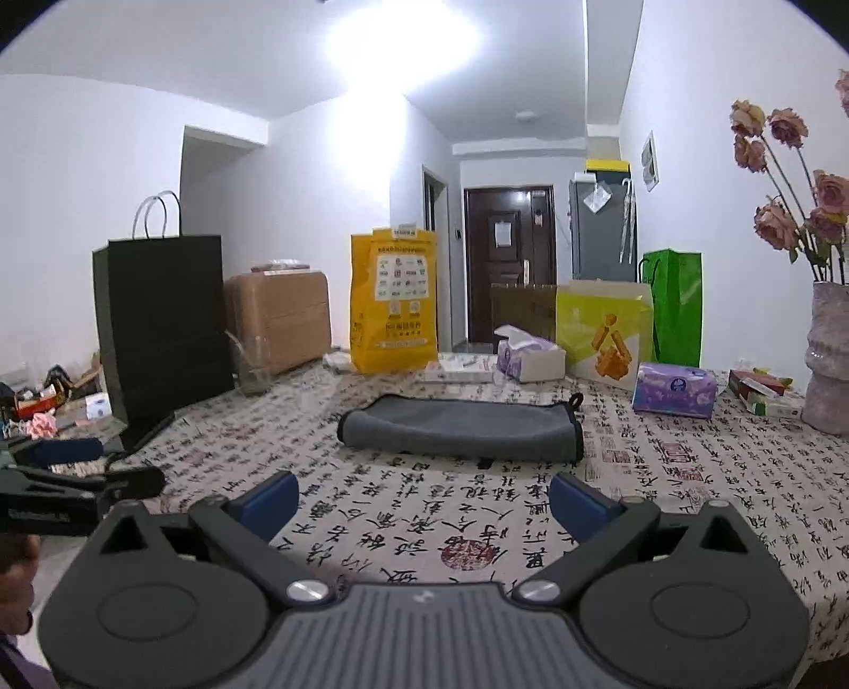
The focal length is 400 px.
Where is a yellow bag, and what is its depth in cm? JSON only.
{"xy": [393, 266], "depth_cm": 76.9}
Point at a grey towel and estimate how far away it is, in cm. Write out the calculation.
Position in the image: (393, 424)
Opposite edges: (337, 429), (581, 428)
Size in pixels = √((581 - 337)² + (429 - 428)²) = 244 px
Actual size ≈ 28.7 cm
Depth = focal length × actual size / size in pixels = 400 × 28.7 / 244 = 47.0 cm
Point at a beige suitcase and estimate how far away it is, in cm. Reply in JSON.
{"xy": [284, 307], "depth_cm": 83.5}
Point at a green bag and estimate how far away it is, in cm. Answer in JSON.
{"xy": [673, 273], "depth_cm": 62.2}
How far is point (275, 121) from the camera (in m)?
3.066
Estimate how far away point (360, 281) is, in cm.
83.0
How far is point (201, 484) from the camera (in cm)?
37.9
